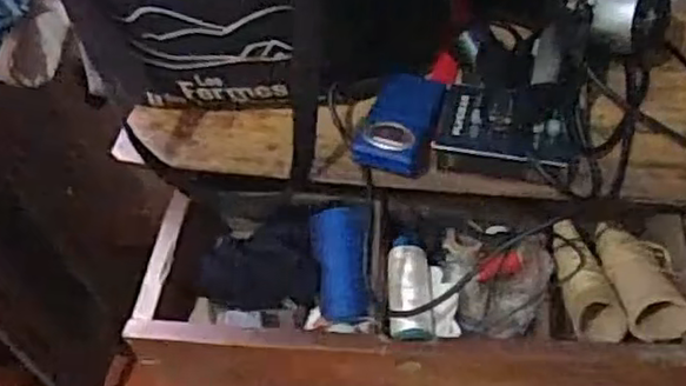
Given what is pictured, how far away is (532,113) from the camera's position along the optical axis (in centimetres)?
72.9

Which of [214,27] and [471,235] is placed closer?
[214,27]

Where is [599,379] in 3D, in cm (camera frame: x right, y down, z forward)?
(23.9, 17.3, 73.3)

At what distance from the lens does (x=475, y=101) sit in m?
0.753

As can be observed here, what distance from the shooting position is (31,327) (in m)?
1.303

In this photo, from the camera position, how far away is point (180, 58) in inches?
29.18

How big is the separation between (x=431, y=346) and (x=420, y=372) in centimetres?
2.9

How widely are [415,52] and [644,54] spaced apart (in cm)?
25.0

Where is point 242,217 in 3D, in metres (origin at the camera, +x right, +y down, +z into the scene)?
(-0.103, 0.024, 0.838)

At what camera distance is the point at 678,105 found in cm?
77.5

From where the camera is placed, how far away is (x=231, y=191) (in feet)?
2.757

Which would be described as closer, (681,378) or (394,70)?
(681,378)

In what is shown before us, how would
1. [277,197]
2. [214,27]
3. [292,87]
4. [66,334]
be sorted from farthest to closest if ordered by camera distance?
[66,334] → [277,197] → [292,87] → [214,27]

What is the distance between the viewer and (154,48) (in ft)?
2.400

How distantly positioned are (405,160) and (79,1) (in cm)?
31.8

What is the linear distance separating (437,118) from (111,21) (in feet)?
1.006

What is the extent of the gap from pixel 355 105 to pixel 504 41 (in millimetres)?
184

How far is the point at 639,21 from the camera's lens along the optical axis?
75.0 centimetres

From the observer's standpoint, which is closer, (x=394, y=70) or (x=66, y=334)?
(x=394, y=70)

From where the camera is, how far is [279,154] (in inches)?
31.30

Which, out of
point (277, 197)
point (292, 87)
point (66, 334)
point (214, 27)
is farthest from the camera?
point (66, 334)

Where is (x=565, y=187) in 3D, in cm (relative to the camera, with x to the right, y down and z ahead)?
(20.6, -0.5, 71.7)

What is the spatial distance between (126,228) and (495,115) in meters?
0.789
